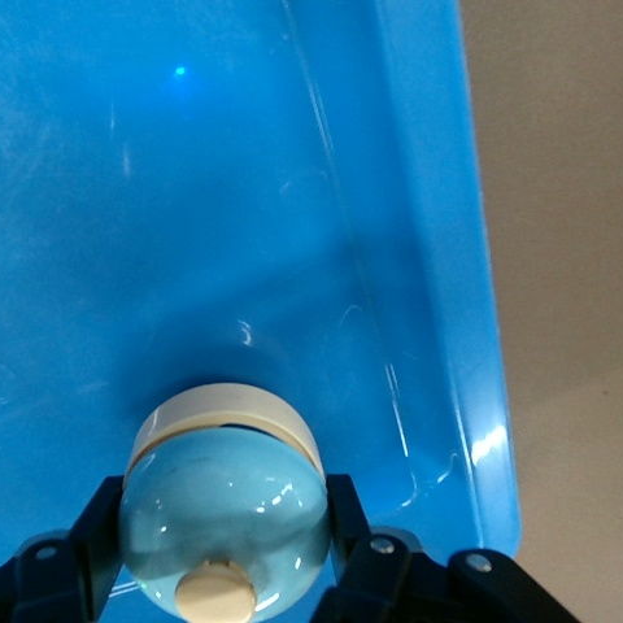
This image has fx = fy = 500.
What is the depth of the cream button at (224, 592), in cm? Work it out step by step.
True span ≈ 1.8 cm
Opposite edges: (175, 592), (255, 592)
Span in pixels = 255 - 175 = 80 px
Depth = focal length · true span / span in pixels = 500 · 1.8 / 80 = 11.2 cm
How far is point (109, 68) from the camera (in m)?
0.112
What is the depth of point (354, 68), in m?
0.101
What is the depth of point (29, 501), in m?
0.173
